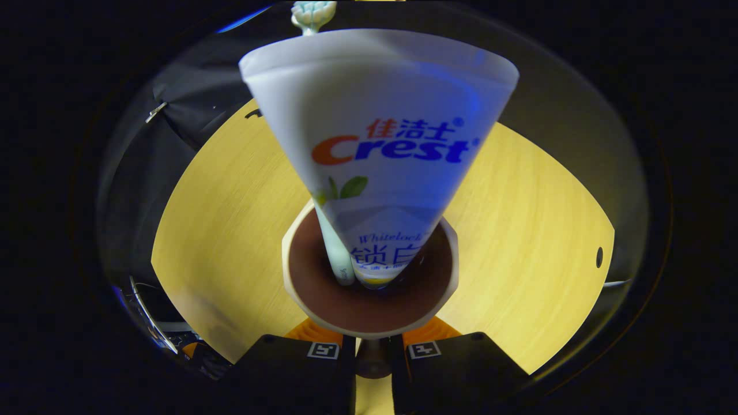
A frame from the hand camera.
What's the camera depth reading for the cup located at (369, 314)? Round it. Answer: 9 centimetres
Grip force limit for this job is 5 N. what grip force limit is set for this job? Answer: The grip force limit is 5 N.
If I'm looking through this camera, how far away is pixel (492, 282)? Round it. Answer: 19 centimetres
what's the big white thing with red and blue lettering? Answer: It's a Crest toothpaste tube.
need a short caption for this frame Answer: A Crest toothpaste tube and a pale toothbrush stand in a brown-lined cup in front of a gripper.
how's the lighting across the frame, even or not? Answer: It's uneven, with the middle lit and the outer edges and corners nearly black.
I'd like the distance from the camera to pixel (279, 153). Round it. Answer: 27 centimetres
